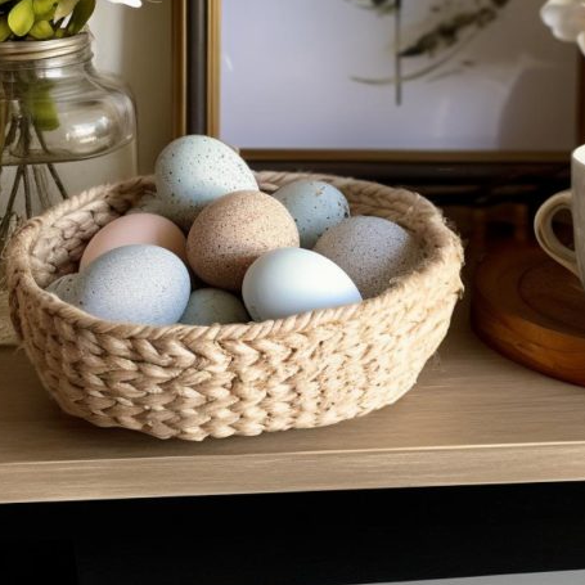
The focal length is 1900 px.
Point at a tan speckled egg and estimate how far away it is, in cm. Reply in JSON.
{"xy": [237, 237], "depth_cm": 93.8}
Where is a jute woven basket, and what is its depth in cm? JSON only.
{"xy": [232, 355], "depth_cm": 84.9}
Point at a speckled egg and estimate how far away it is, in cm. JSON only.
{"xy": [295, 283], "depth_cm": 89.1}
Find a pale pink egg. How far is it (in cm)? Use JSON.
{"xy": [134, 237], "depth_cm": 96.1}
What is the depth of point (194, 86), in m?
1.169
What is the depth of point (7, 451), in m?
0.890
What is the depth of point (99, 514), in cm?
92.7
